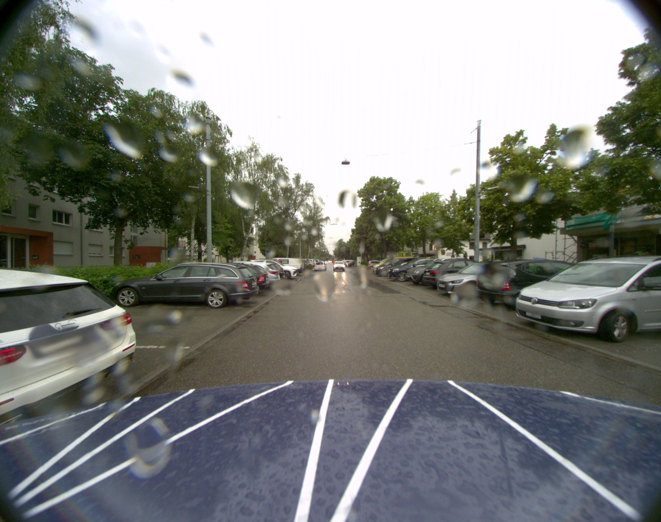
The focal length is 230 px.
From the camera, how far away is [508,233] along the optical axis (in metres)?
19.7

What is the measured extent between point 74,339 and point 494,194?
68.8ft

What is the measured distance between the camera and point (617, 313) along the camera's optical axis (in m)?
4.35

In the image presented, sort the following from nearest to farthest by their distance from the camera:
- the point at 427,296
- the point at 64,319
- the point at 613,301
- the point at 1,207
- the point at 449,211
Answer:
the point at 64,319 < the point at 613,301 < the point at 1,207 < the point at 427,296 < the point at 449,211

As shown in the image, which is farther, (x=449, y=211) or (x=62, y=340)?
(x=449, y=211)

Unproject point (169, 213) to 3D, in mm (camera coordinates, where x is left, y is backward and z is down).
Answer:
(14498, -20764, -4487)

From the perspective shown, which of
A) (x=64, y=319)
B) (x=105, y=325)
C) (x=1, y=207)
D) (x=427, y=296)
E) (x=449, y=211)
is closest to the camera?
(x=64, y=319)

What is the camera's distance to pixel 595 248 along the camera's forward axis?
18.1 metres

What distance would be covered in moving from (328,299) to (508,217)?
1498cm

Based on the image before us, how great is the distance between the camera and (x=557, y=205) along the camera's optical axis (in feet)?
54.4

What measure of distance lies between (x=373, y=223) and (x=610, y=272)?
2842 centimetres

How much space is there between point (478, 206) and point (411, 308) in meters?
11.6

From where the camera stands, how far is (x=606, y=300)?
4471mm

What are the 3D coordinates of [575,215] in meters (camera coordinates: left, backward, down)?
(-20.08, -19.13, -3.94)

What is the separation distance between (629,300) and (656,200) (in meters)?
12.9

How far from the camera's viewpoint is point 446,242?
107 ft

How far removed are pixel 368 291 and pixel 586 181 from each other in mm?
11570

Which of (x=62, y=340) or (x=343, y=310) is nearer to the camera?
(x=62, y=340)

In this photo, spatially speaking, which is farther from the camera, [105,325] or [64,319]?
[105,325]

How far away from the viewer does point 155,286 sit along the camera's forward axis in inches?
287

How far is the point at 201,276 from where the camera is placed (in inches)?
299

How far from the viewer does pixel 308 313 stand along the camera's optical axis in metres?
7.53

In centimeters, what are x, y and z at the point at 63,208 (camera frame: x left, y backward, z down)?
(2377, -2056, -483)
